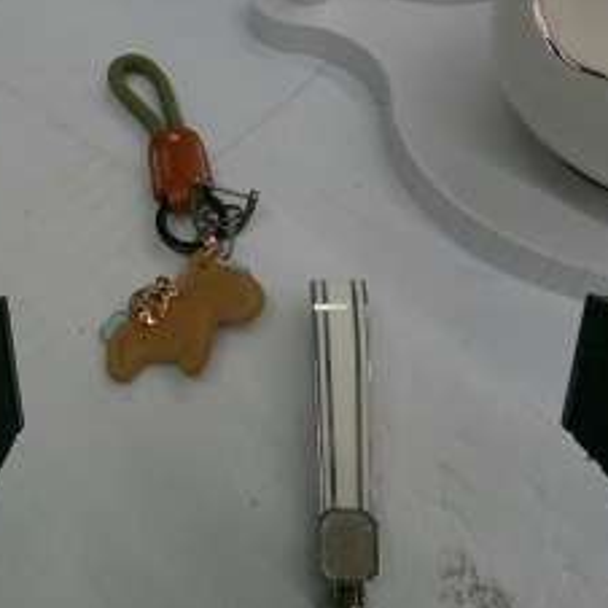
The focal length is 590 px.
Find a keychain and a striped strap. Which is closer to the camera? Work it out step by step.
Keychain: at (186, 262), depth ≈ 21.7 cm
Striped strap: at (340, 399), depth ≈ 17.8 cm
Depths: 17.8 < 21.7
Answer: striped strap
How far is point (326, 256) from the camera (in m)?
0.21
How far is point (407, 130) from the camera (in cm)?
22.5
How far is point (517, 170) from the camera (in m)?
0.21
